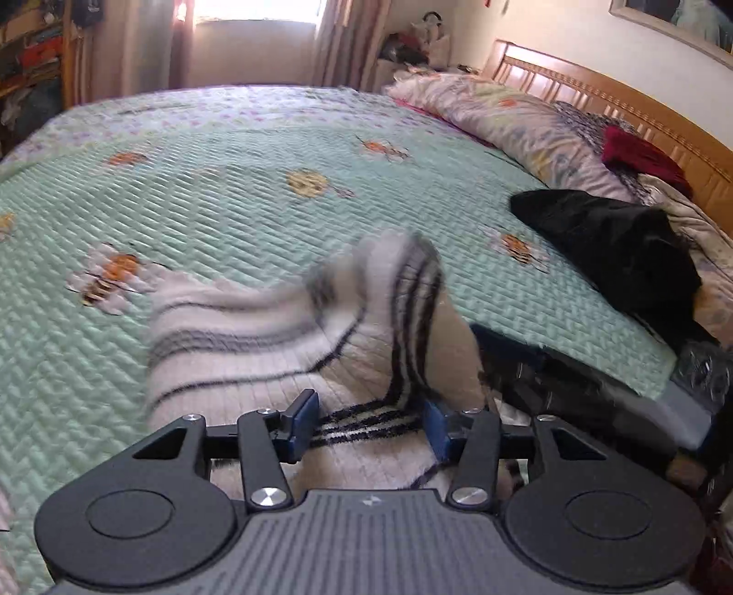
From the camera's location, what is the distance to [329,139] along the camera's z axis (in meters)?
0.726

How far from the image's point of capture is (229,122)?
73.9 centimetres

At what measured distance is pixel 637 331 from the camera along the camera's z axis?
443mm

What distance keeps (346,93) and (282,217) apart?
48.25 inches

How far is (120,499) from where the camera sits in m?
0.049

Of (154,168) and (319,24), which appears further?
(319,24)

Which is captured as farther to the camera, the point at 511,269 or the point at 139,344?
the point at 511,269

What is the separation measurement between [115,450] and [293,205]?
393 mm

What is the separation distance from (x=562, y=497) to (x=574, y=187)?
38.22 inches

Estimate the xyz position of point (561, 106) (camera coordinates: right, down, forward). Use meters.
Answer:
(0.616, -0.686, 0.831)

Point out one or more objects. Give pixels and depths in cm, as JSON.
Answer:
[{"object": "bed", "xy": [257, 183], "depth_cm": 49.7}, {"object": "rolled floral duvet", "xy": [495, 119], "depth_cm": 98.4}, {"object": "red cloth", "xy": [642, 156], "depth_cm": 63.1}, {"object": "black garment", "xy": [614, 247], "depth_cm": 45.5}, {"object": "wooden headboard", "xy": [596, 92], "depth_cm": 101.0}]

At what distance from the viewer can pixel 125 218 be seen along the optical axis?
375mm

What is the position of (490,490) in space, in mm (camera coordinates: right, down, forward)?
(25, 36, 62)

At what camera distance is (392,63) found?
1848mm

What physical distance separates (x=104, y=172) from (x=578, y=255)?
89.1 centimetres

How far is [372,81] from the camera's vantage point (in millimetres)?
1963

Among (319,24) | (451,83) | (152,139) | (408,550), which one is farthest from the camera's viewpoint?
(319,24)

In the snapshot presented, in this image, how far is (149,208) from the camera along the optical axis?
39.8cm
